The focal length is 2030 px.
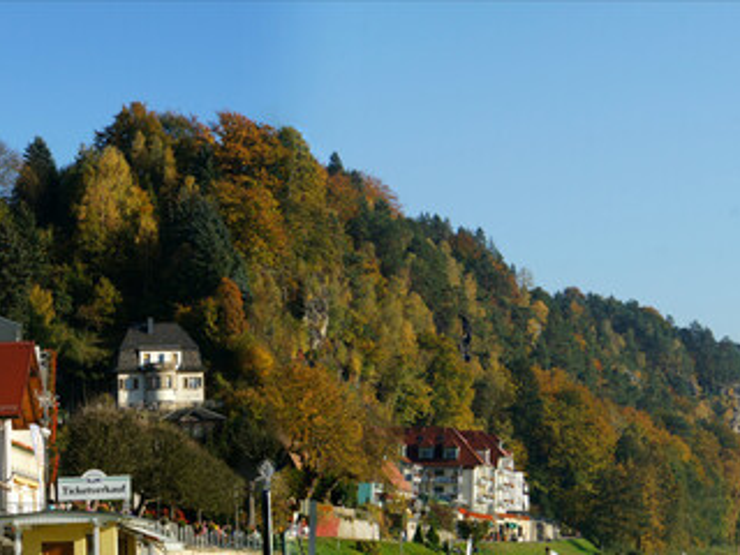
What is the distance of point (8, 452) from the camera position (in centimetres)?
7304

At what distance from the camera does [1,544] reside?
51481 mm

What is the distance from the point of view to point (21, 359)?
73.9 metres

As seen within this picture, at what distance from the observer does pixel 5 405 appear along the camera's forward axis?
72.0m

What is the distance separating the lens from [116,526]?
54585 mm

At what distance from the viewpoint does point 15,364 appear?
2908 inches

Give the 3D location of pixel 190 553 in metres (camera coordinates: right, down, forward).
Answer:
(-6.16, 9.47, 69.50)

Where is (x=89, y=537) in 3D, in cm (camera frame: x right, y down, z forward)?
(-728, 673, 5235)

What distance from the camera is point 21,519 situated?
165ft

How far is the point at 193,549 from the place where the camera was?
231ft

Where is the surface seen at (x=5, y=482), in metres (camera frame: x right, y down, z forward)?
(-13.02, 7.31, 72.17)

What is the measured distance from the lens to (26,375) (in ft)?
241

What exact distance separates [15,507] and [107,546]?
1717 cm
